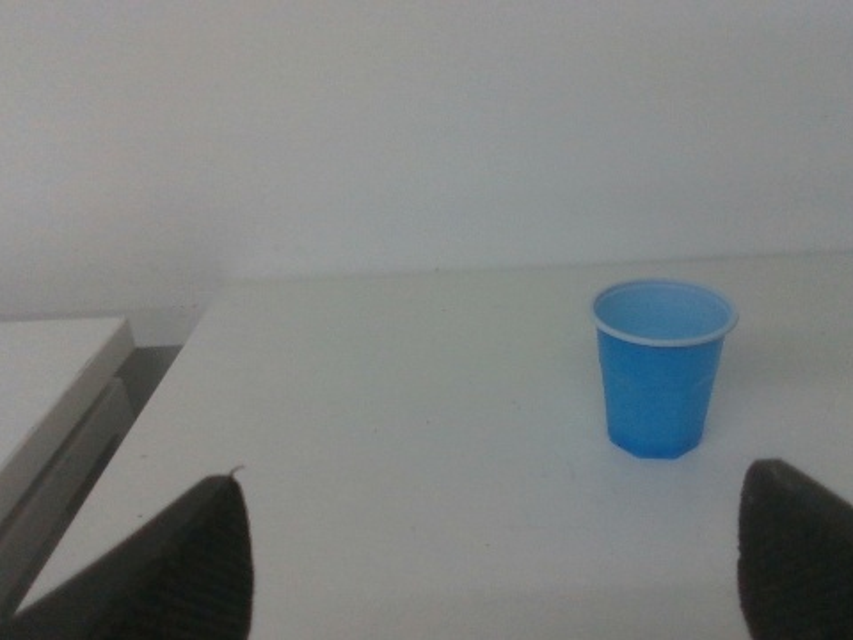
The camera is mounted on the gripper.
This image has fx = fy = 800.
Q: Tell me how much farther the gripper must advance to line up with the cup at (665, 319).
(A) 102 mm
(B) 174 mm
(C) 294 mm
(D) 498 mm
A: (C) 294 mm
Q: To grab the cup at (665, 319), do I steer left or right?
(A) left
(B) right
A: (B) right
